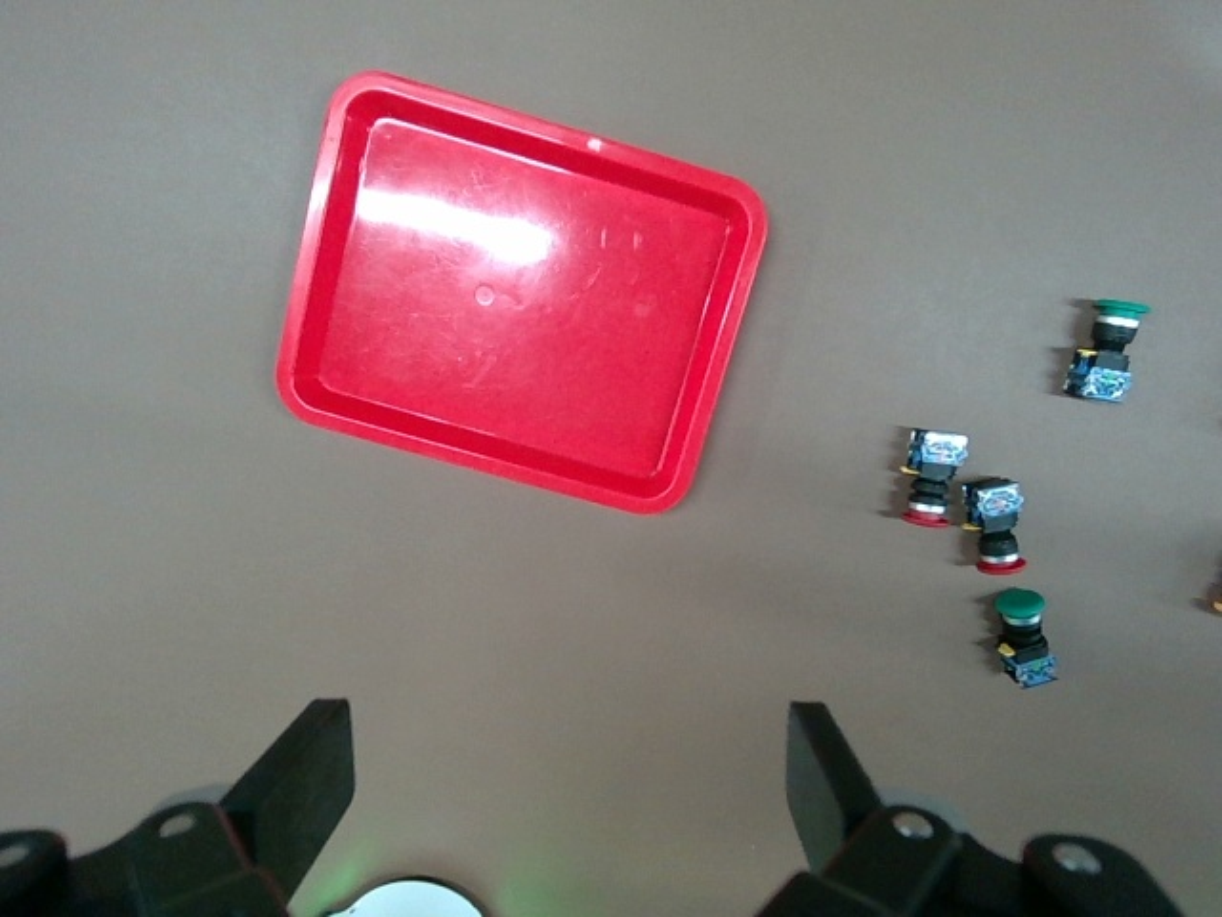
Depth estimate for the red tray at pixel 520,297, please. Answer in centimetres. 58.5 centimetres.
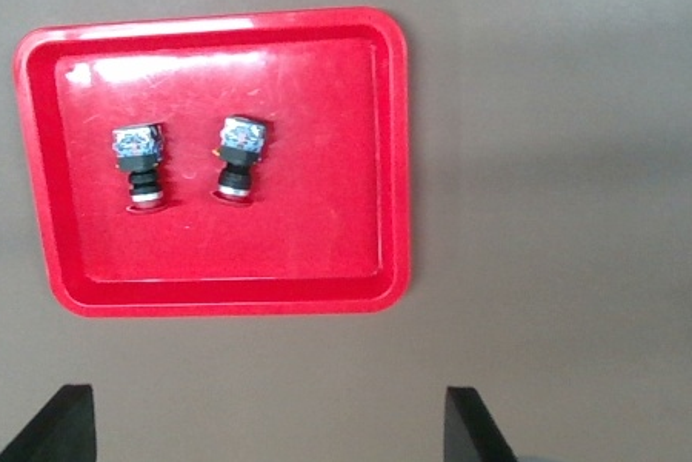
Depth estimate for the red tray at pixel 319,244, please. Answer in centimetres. 55.7 centimetres.
